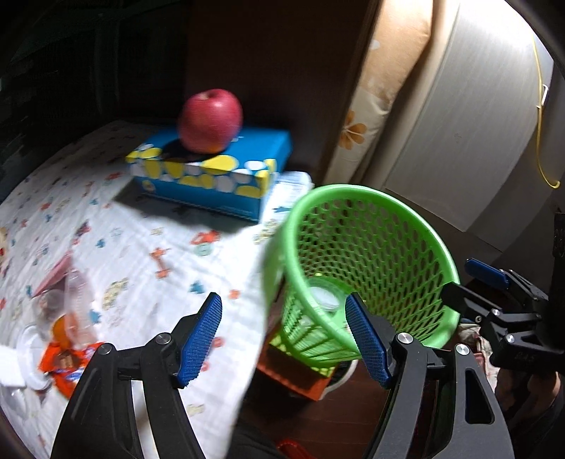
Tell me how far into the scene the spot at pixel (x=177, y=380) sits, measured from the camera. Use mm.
It's about 58 millimetres away.
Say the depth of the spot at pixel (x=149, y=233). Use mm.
Around 272 millimetres.
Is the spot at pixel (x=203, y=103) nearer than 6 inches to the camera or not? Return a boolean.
False
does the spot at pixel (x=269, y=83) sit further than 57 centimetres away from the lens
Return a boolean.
False
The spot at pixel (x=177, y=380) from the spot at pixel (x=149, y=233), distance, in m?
They're about 0.271 metres apart.
